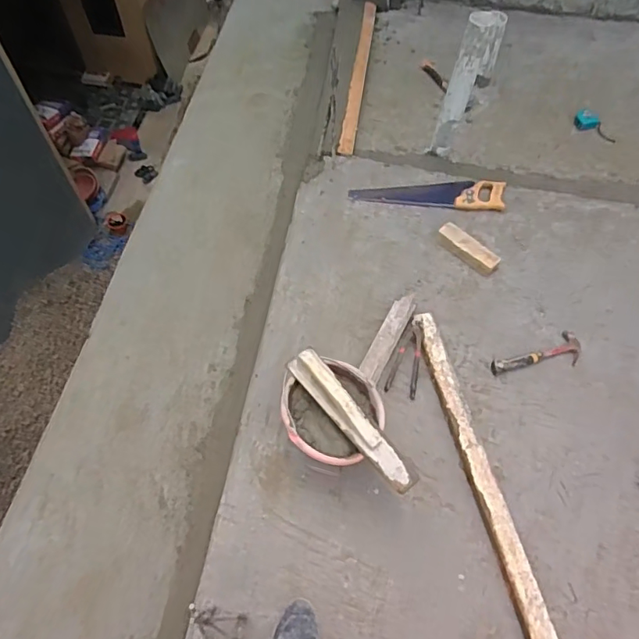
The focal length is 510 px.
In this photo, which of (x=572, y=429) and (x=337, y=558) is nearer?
(x=337, y=558)

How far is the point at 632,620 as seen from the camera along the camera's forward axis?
114.5 centimetres

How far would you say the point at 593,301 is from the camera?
5.317ft

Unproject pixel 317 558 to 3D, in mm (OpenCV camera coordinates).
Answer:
(-5, 560, 1193)

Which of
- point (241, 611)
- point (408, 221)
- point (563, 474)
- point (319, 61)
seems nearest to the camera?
point (241, 611)

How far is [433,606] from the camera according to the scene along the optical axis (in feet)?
3.735

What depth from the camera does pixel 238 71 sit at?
2171mm

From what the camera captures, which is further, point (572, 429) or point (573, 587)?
point (572, 429)

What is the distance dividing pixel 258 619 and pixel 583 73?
2539mm

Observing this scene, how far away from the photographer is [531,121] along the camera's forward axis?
83.66 inches

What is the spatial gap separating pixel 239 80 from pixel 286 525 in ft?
5.818

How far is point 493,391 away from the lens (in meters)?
1.421

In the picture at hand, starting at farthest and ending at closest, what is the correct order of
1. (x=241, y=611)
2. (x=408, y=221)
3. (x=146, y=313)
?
(x=408, y=221)
(x=146, y=313)
(x=241, y=611)

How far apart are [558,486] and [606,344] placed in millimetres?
488

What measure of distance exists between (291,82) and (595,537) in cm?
197.0

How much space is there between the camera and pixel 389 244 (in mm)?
1702

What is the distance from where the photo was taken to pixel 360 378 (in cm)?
124.3

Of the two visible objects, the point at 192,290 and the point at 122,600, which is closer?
the point at 122,600

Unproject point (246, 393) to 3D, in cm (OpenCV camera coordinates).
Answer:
(-20.2, 20.5, 140.9)

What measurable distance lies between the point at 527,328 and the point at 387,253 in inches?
19.54

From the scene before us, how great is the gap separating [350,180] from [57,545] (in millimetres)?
1413

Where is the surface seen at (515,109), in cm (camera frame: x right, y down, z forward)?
(83.1, -89.1, 216.0)

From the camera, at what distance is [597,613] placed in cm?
115.6
